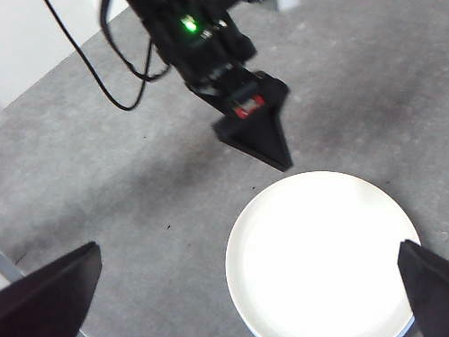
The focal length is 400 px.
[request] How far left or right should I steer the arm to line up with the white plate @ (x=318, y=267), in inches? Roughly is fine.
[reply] Right by 3in.
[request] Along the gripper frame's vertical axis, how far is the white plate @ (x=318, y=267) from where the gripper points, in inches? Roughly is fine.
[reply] Down by 8in.
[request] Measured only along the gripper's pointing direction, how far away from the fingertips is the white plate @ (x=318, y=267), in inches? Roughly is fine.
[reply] 10in.
